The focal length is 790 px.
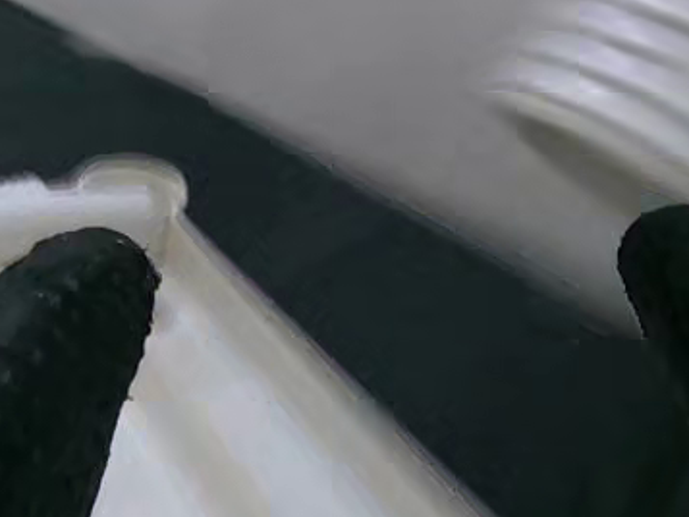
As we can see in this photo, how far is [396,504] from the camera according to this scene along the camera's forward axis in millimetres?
291

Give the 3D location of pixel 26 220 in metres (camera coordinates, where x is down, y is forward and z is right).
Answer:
(-0.016, 0.318, -0.131)

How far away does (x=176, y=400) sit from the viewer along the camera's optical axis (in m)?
0.32

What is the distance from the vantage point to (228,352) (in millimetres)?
352

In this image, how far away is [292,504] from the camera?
288mm

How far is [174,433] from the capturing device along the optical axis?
0.31 meters

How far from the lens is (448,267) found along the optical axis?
0.51 metres

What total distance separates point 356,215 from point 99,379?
1.500 ft

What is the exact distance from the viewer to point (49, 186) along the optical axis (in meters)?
0.46

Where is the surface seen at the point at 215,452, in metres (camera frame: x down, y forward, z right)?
(0.073, 0.303, -0.049)

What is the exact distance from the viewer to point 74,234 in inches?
3.64

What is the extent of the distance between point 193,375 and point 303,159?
0.29 m

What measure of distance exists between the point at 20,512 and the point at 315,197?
0.48 metres

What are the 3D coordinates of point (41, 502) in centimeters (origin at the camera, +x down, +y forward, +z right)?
(2.1, 6.9, -2.6)

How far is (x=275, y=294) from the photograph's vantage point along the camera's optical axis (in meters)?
0.43
